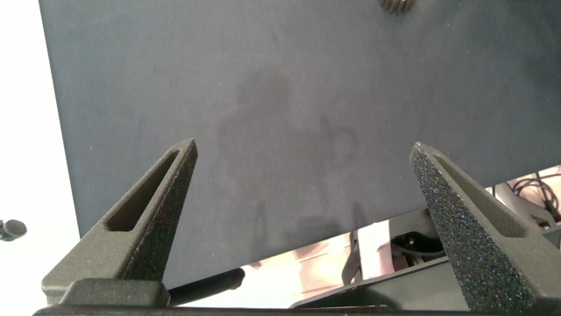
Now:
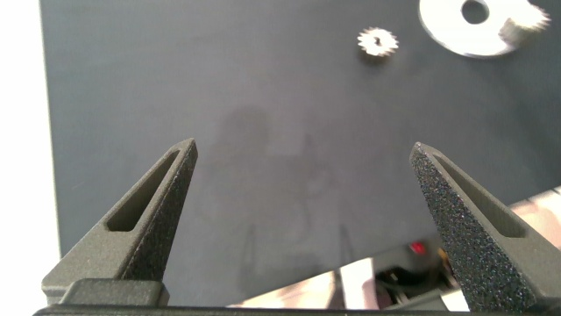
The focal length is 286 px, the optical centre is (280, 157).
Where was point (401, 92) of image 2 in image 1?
[428, 42]
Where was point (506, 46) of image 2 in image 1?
out of view
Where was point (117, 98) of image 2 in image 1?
[122, 58]
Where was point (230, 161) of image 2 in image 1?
[240, 121]
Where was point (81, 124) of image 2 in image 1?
[88, 85]
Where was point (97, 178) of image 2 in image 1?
[107, 141]
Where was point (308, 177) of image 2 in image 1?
[323, 137]
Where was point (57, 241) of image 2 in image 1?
[73, 203]
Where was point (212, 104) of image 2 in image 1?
[220, 60]
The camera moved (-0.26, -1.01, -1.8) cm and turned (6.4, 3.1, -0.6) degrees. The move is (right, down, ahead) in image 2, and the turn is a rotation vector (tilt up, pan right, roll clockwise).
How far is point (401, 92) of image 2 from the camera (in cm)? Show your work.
In image 1: (428, 42)
Lens distortion: small
Without the rotation = (428, 42) rotated by (-6.4, -3.1, 0.6) degrees = (405, 81)
Parallax in y = 81 - 92 = -11 px
Pixels from centre = 81 - 157 = -76 px
Depth = (focal length · move down - pixels from centre · move ahead) / parallax = (286 · (-1.01) - (-76) · (-1.8)) / (-11) = (-288.86 - 136.8) / (-11) = -425.66 / (-11) = 38.7 cm
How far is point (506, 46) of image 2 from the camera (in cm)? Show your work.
In image 1: out of view, so can't triangulate
Estimated depth ≈ 38.1 cm
